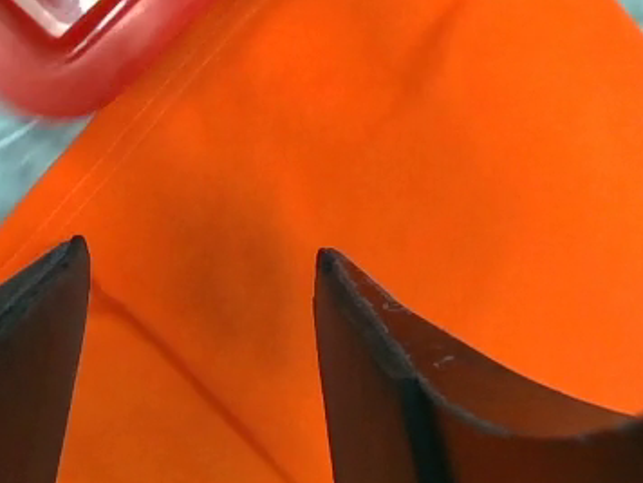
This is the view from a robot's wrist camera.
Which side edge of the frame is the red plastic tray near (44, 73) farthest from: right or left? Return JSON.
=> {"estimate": "right"}
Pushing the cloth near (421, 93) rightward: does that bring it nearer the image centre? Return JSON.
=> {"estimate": "no"}
